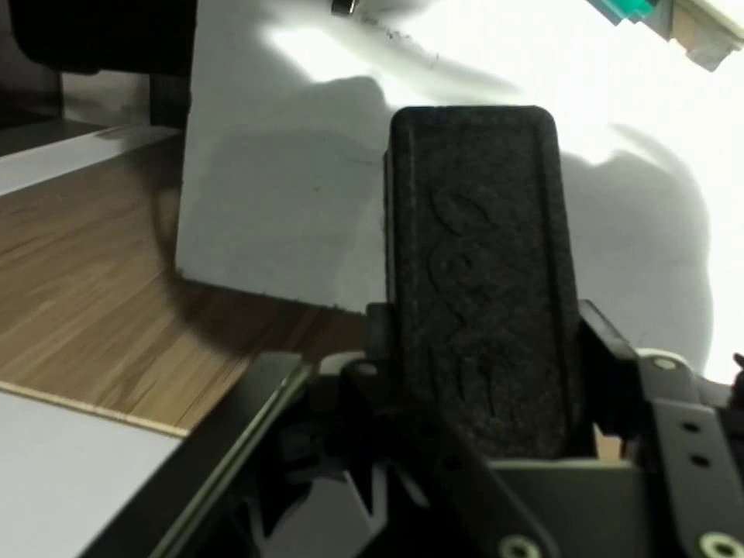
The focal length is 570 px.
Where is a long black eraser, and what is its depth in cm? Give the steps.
Location: (480, 232)
Endpoints: (387, 292), (573, 274)
Span in pixels = √((573 − 387)² + (292 − 274)²) = 187 px
Physical span ≈ 5.1 cm
Depth = focal length × physical span / span in pixels = 570 × 5.1 / 187 = 15.5 cm
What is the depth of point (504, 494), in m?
0.08
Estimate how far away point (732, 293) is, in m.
0.24
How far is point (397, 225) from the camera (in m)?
0.16
